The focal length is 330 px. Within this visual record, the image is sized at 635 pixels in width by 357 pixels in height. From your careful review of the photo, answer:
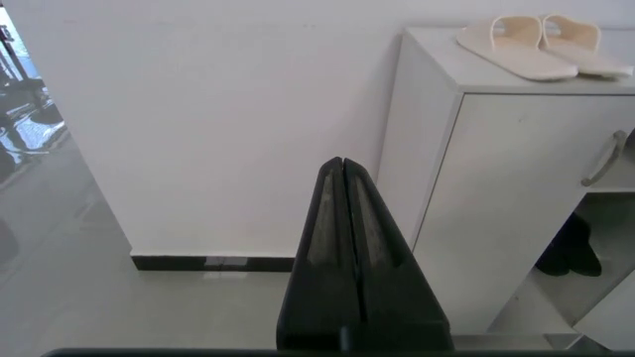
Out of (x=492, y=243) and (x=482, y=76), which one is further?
(x=492, y=243)

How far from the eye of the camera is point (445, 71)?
15.65 inches

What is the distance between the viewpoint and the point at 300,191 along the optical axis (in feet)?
2.688

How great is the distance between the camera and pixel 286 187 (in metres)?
0.809

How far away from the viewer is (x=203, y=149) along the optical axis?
732 millimetres

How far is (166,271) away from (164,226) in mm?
199

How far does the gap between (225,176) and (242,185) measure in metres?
0.049

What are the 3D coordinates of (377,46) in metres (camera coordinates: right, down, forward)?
(0.114, -0.258, 0.603)

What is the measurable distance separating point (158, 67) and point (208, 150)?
0.199 m

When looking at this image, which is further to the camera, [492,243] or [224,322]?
[224,322]

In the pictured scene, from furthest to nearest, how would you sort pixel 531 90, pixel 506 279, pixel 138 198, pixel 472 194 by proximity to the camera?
1. pixel 138 198
2. pixel 506 279
3. pixel 472 194
4. pixel 531 90

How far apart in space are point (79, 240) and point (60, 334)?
1.104ft

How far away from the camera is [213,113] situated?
0.679m

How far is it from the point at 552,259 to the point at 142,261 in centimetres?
107.1

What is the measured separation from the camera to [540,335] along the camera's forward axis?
84.2cm

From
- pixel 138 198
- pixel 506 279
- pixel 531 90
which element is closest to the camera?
pixel 531 90

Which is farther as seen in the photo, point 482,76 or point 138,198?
point 138,198

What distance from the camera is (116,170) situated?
0.761 m

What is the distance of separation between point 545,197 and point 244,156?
0.583 meters

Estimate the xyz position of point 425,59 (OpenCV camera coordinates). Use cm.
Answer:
(15.9, -18.3, 47.2)

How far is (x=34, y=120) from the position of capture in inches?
62.88

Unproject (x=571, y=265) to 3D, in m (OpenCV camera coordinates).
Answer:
(0.535, 0.175, 0.666)

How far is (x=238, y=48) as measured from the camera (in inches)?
23.54
